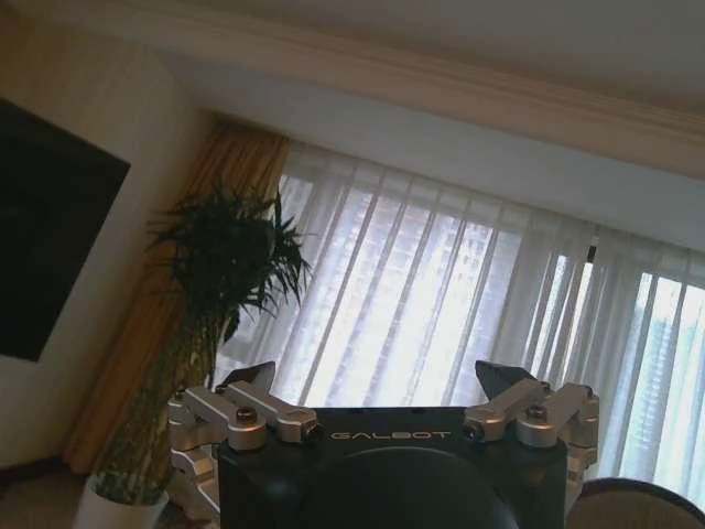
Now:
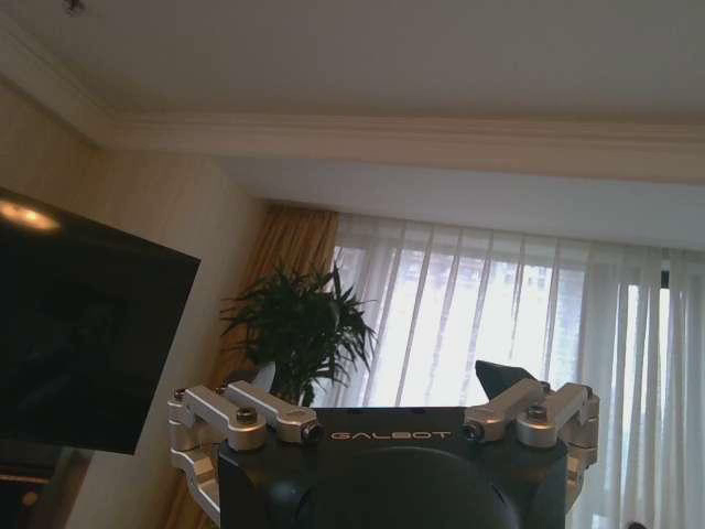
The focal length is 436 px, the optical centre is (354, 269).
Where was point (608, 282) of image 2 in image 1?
[541, 250]
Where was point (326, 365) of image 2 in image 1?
[256, 293]
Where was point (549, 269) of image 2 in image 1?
[489, 229]
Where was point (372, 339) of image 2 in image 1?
[307, 274]
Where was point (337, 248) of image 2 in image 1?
[284, 176]
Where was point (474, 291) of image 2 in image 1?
[415, 240]
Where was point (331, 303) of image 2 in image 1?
[268, 231]
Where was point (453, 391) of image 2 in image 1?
[380, 336]
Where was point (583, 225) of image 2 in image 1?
[529, 190]
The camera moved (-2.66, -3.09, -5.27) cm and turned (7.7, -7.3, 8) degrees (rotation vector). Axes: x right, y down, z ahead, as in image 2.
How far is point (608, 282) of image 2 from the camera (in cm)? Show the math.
Same point in image 1: (541, 250)
Lens distortion: small
Without the rotation = (541, 250) rotated by (-7.7, 7.3, -8) degrees = (610, 278)
Disparity in y = 278 - 282 = -4 px, too small to triangulate
Depth by eye ≈ 246.2 cm
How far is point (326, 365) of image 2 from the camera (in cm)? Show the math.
Same point in image 1: (256, 293)
Lens distortion: small
Without the rotation = (256, 293) rotated by (-7.7, 7.3, -8) degrees = (320, 361)
Disparity in x = 320 - 326 = -6 px, too small to triangulate
Depth by eye ≈ 207.1 cm
